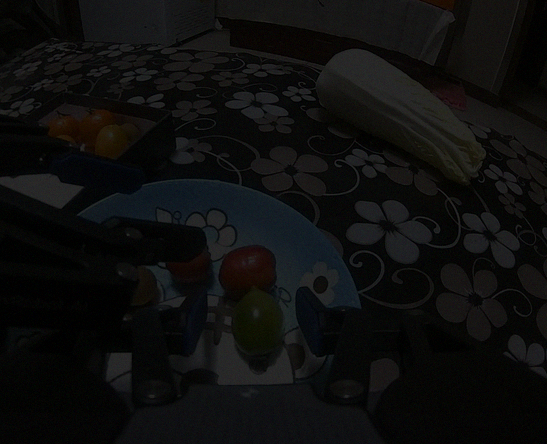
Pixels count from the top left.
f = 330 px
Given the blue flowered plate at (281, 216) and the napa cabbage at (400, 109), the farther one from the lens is the napa cabbage.
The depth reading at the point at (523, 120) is 163.4cm.
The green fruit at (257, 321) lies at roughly 15.0cm from the camera.
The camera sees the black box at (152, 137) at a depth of 26.3cm.
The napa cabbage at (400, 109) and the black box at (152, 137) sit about 24.0cm from each other.
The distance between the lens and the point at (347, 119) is 35.5cm.
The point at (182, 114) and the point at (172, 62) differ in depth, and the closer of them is the point at (182, 114).
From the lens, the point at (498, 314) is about 21.1cm away.
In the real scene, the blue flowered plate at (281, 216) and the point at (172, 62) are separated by 39.9cm, point to point.
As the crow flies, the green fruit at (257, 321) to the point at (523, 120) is 234.7cm.
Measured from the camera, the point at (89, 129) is 27.7cm away.
